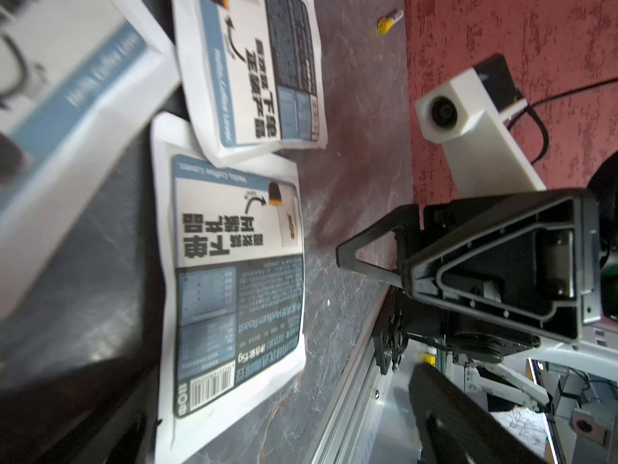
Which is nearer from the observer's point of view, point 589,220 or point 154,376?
point 154,376

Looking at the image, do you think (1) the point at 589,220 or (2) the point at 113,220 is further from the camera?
(1) the point at 589,220

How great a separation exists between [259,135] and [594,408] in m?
0.927

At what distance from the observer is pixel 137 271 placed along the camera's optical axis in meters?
0.087

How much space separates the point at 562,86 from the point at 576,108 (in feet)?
0.138

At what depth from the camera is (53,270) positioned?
0.067 metres

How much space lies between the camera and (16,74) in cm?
5.3

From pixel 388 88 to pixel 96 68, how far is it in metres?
0.402

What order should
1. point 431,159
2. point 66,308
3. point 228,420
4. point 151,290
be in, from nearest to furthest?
point 66,308 < point 151,290 < point 228,420 < point 431,159

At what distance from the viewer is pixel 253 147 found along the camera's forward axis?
0.123 metres

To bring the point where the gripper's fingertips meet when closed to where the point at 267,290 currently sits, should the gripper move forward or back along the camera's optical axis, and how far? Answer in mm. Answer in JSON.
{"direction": "forward", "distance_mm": 34}

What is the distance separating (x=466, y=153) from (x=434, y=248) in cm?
9.1

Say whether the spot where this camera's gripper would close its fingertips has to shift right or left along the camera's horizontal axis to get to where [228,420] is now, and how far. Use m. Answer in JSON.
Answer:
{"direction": "left", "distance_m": 0.029}

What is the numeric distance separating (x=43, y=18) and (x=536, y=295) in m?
0.201

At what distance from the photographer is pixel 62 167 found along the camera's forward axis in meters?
0.061

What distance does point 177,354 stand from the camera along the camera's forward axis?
0.089 meters

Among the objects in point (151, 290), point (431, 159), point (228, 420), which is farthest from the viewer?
point (431, 159)

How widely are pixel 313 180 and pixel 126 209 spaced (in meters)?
0.136

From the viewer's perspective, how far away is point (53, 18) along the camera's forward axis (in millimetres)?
60

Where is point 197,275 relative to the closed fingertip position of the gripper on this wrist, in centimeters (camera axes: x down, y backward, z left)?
(-3.5, 0.2, 3.3)

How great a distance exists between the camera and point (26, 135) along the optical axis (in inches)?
2.17

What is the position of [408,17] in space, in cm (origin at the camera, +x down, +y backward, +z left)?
(-40.5, -54.2, -19.7)

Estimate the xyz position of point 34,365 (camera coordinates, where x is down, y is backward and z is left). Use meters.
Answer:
(0.033, -0.063, 0.073)

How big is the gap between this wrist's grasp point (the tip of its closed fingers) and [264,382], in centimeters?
4.9

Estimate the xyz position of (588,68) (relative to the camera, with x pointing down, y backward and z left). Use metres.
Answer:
(-0.251, -0.469, -0.454)

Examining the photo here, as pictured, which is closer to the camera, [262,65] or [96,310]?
[96,310]

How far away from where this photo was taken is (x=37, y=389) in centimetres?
6.4
